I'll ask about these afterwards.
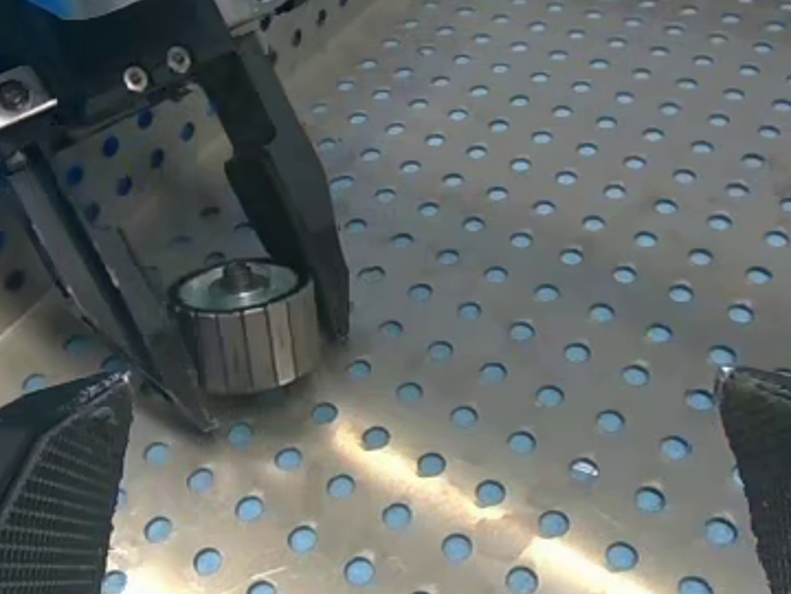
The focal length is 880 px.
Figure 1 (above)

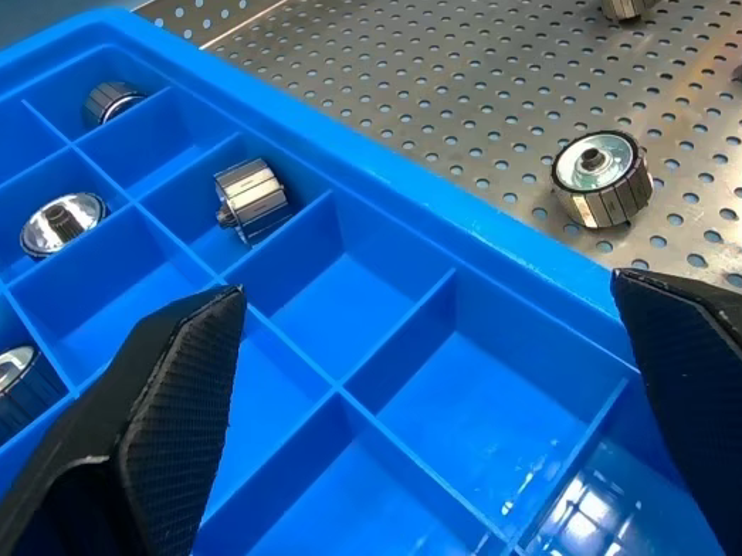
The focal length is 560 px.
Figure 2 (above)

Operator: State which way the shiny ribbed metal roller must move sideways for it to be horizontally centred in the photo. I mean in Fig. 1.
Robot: right
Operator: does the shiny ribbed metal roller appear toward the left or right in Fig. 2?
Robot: right
